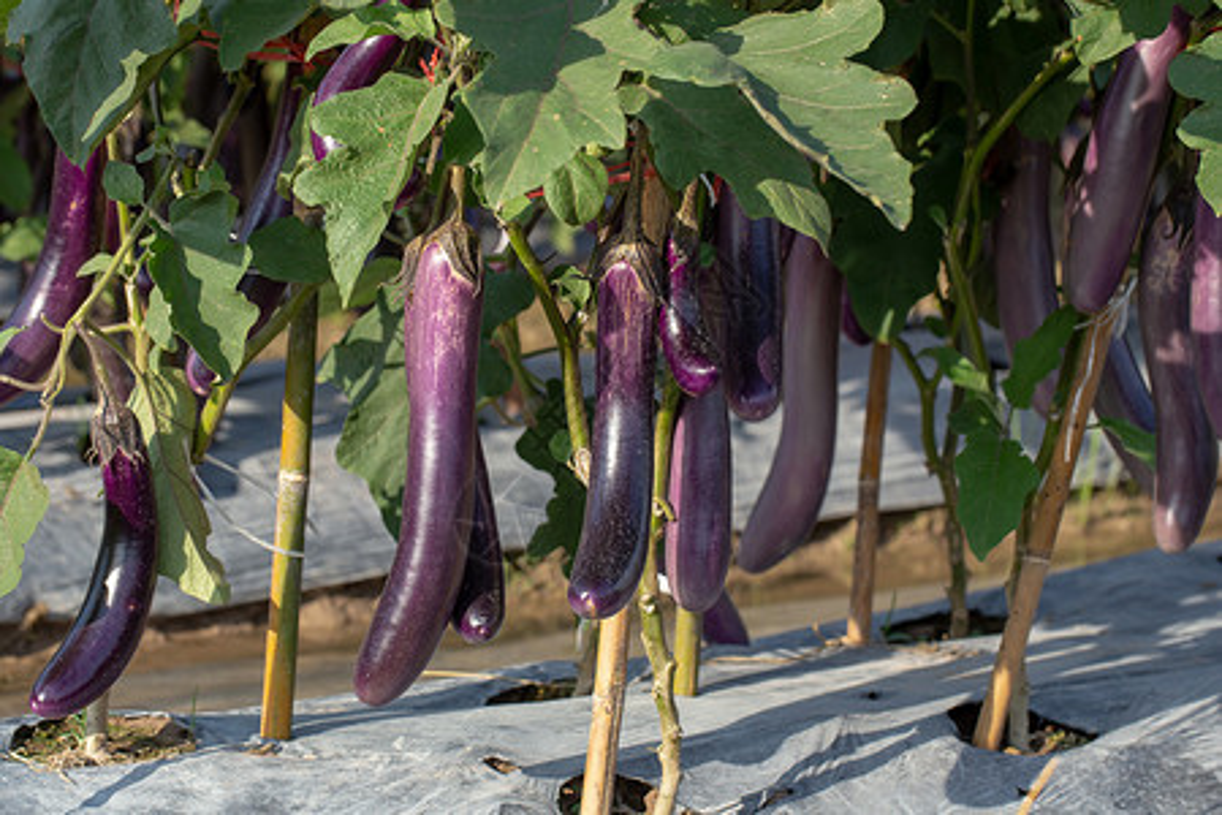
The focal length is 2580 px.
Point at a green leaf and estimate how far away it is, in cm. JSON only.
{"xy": [177, 484], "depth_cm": 136.5}
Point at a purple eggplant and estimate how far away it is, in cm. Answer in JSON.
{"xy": [430, 463], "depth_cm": 125.0}
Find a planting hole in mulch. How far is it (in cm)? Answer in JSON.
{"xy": [115, 751], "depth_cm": 152.3}
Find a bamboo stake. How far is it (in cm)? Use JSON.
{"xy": [289, 522], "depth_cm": 150.8}
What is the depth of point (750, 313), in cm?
130.7
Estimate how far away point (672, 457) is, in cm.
133.4
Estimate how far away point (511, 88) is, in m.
1.081
